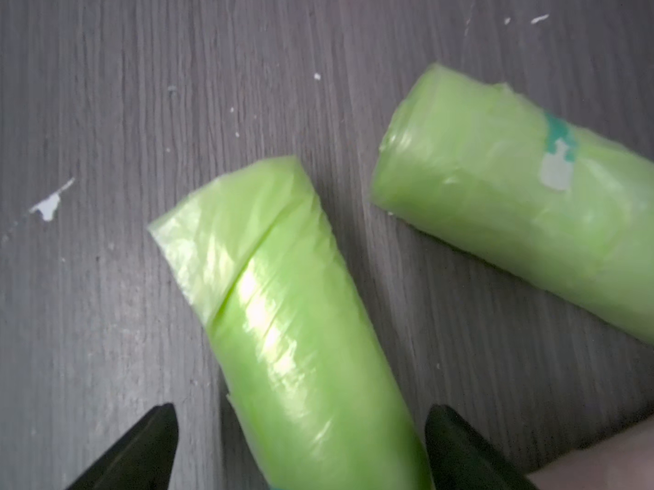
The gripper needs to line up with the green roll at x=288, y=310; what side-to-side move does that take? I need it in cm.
Left 0.6 cm.
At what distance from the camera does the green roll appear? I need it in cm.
8.4 cm.
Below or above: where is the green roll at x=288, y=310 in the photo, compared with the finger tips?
Above.
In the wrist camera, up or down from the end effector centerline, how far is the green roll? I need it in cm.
Up 3.5 cm.
